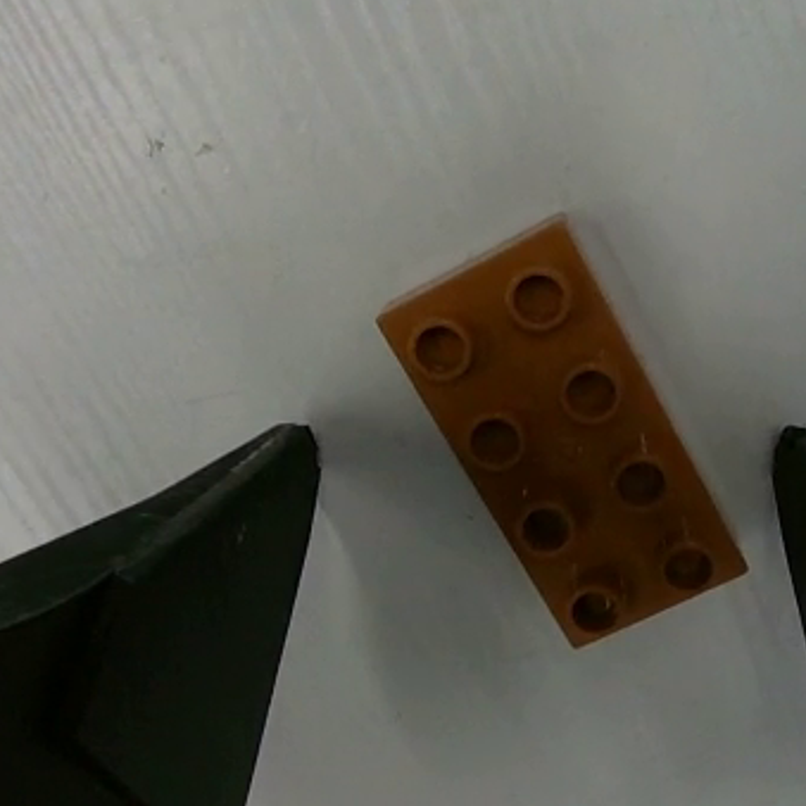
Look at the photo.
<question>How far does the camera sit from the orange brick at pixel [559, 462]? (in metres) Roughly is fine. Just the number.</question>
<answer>0.14</answer>
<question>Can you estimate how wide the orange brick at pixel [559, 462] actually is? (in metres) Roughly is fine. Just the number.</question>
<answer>0.03</answer>
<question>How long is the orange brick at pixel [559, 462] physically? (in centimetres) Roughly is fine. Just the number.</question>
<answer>6</answer>
